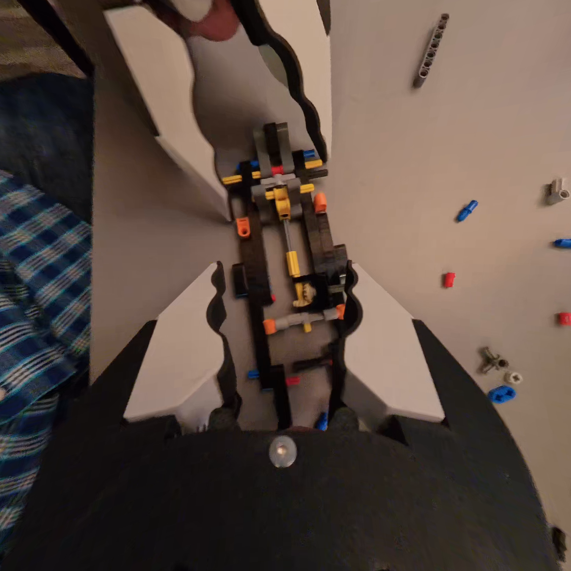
Q1. For the log: distance between the spot at pixel (535, 476) and the spot at pixel (281, 187)?
(a) 45 cm (b) 25 cm (c) 14 cm
A1. (b)

Q2. How far are the spot at pixel (470, 156) and the spot at pixel (43, 125) from each other?
(a) 16 cm (b) 68 cm (c) 33 cm (d) 138 cm
A2. (c)

Q3. Checking: how far is the spot at pixel (157, 248) from my camera right now?
(a) 10 cm (b) 18 cm
A3. (b)

Q4. Of the two, the spot at pixel (43, 125) and the spot at pixel (535, 476), which one is farther back?
(a) the spot at pixel (43, 125) (b) the spot at pixel (535, 476)
A4. (a)

Q5. Work out how far the spot at pixel (281, 187) is from the camera's viewpoint.
(a) 16 cm (b) 25 cm
A5. (a)

Q6. I want the one farther from the camera, the spot at pixel (470, 156) or the spot at pixel (171, 522).
(a) the spot at pixel (171, 522) (b) the spot at pixel (470, 156)
A6. (b)

Q7. i need the depth for the spot at pixel (526, 349)
(a) 16 cm (b) 10 cm (c) 27 cm
A7. (a)

